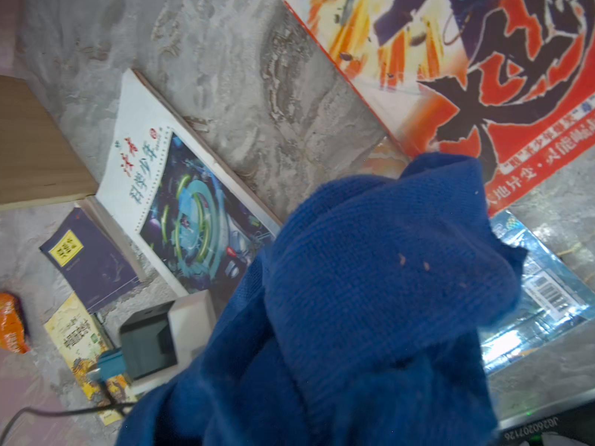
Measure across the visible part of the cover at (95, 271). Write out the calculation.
Real size ≈ 13.4 cm
Endpoints: (60, 225), (116, 298)
Size in the image = √((116 - 60)² + (298 - 225)²) = 92 px
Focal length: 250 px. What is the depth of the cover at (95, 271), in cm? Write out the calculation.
Depth = focal length · real size / size in the image = 250 · 13.4 / 92 = 36.4 cm
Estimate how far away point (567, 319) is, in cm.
18.0
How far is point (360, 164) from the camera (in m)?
0.22
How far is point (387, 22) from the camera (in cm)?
16.2
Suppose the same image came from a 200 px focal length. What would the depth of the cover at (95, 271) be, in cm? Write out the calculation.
Depth = focal length · real size / size in the image = 200 · 13.4 / 92 = 29.1 cm
